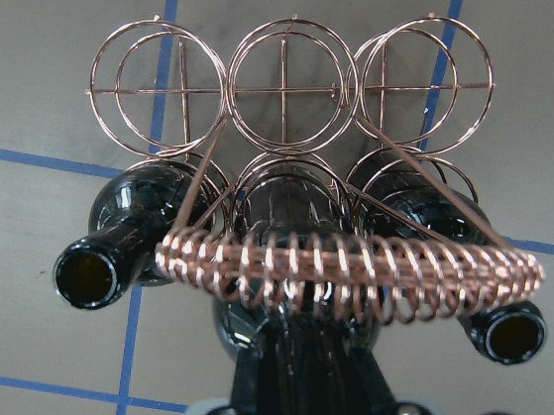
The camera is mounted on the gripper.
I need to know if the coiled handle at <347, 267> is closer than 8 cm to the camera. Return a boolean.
False
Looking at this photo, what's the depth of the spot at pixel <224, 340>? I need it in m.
~0.183 m.
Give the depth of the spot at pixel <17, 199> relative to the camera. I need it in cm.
~42.3 cm.
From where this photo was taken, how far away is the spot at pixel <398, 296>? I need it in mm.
~105 mm.
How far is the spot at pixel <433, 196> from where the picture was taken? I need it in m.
~0.273 m.
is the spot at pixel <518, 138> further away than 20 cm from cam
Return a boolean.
True
